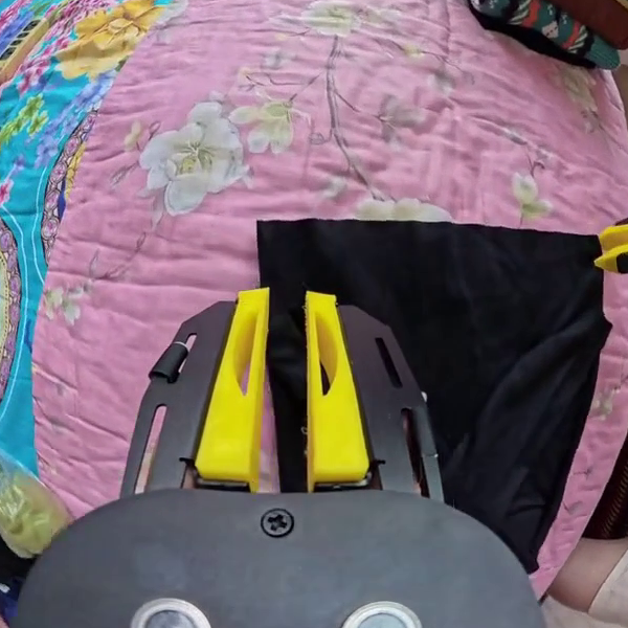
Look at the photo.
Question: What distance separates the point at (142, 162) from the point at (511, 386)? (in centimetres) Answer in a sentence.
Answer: The point at (511, 386) lies at a distance from the point at (142, 162) of about 49.0 cm.

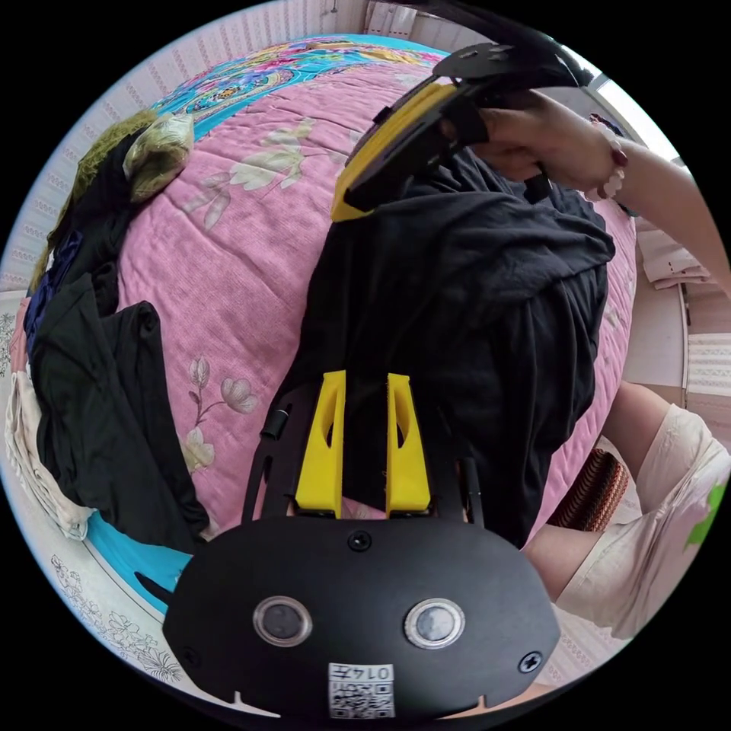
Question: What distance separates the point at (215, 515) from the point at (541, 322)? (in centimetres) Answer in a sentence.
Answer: The point at (541, 322) lies at a distance from the point at (215, 515) of about 42.0 cm.

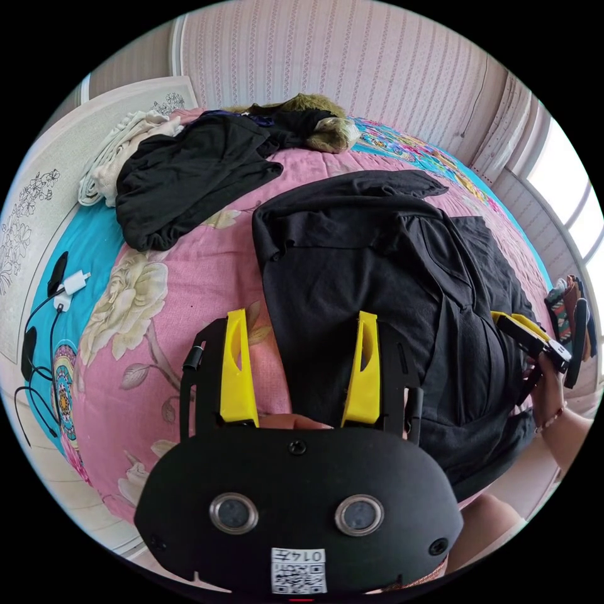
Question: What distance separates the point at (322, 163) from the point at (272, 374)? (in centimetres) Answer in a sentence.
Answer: The point at (272, 374) lies at a distance from the point at (322, 163) of about 44.9 cm.

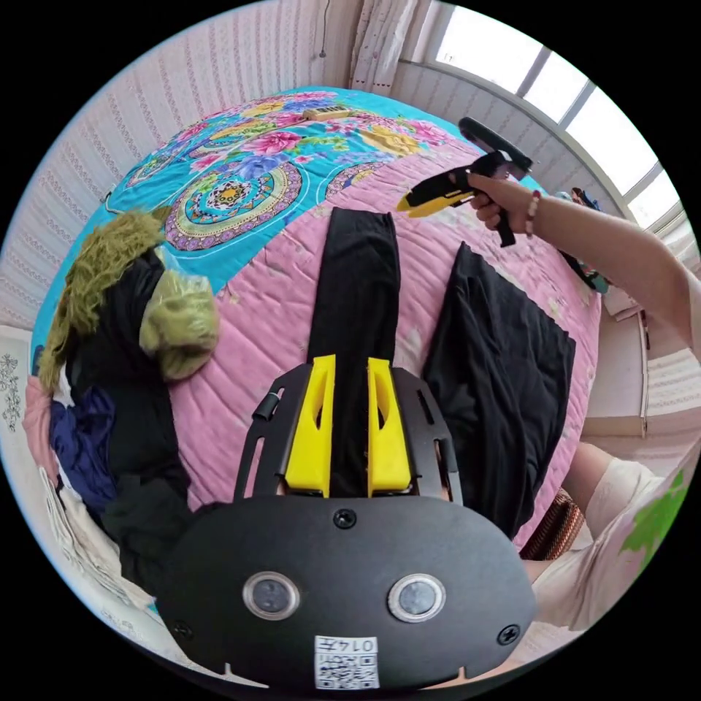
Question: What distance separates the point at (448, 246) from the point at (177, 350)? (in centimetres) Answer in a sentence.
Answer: The point at (177, 350) lies at a distance from the point at (448, 246) of about 50.2 cm.

